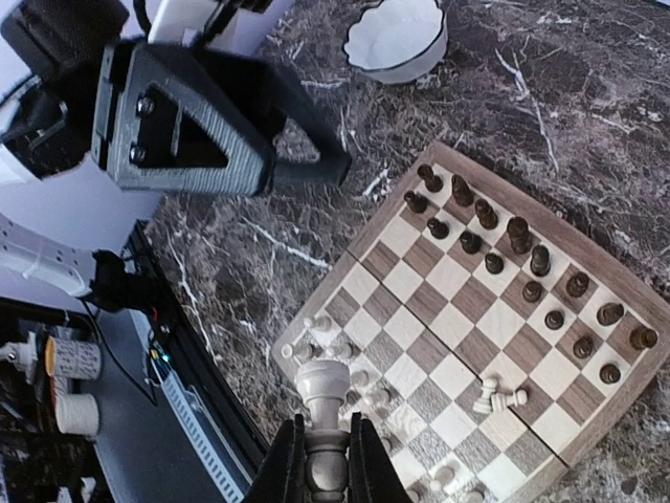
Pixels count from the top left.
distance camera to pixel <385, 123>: 40.4 centimetres.
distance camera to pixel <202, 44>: 15.8 centimetres.
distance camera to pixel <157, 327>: 55.7 centimetres.
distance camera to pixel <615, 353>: 20.1 centimetres.
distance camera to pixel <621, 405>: 18.7 centimetres.
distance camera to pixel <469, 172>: 30.6 centimetres.
